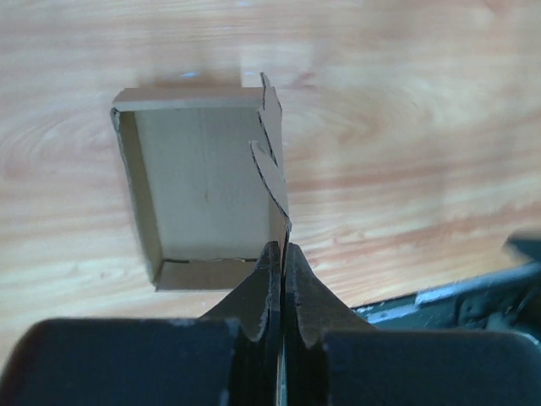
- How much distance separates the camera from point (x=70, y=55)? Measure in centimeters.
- 21.4cm
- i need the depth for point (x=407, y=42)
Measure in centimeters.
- 26.1cm
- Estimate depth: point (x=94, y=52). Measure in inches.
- 8.5in
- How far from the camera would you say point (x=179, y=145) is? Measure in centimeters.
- 23.8cm
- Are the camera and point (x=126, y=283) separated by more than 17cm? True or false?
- true
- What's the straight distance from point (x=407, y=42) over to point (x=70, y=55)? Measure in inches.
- 8.7in
